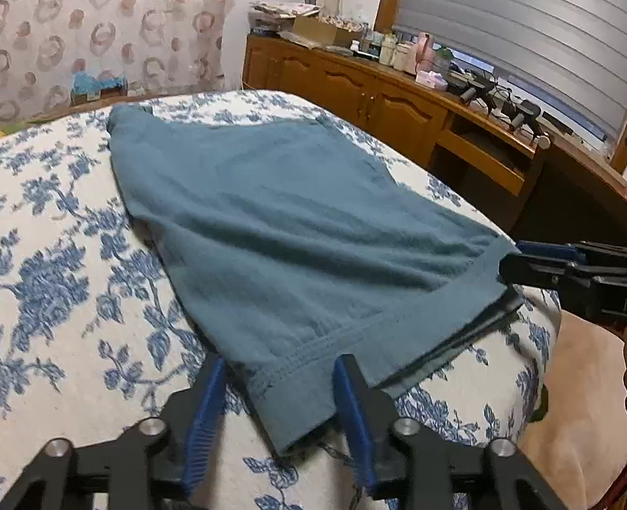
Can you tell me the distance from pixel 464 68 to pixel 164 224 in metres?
1.791

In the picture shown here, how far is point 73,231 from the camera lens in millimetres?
165

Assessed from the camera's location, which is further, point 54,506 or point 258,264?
point 258,264

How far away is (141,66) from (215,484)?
2.144m

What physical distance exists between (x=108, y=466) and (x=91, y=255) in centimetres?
13.6

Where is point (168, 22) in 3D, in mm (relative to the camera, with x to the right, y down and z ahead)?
(-810, -1412, 1469)

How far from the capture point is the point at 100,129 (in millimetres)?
274

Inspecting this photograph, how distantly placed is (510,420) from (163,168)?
0.865 ft

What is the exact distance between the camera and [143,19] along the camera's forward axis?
1.370m

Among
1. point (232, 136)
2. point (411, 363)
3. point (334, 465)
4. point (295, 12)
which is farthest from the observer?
point (295, 12)

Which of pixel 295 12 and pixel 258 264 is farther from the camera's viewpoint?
pixel 295 12

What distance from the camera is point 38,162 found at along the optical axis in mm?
214

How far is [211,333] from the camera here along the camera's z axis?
5.24 inches

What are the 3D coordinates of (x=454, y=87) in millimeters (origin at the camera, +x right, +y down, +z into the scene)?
(647, -760, 1263)

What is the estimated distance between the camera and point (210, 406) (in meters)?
0.085

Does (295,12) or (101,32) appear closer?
(101,32)

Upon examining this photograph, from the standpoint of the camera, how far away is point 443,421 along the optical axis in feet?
0.435

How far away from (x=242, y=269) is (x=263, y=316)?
26 millimetres

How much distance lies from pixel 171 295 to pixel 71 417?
0.077m

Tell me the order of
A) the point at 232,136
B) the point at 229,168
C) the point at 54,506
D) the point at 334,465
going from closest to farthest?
1. the point at 54,506
2. the point at 334,465
3. the point at 229,168
4. the point at 232,136

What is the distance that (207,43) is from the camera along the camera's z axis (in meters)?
1.700

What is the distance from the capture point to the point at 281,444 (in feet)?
0.340

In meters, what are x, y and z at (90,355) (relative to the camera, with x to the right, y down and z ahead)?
(-0.096, 0.043, 0.114)
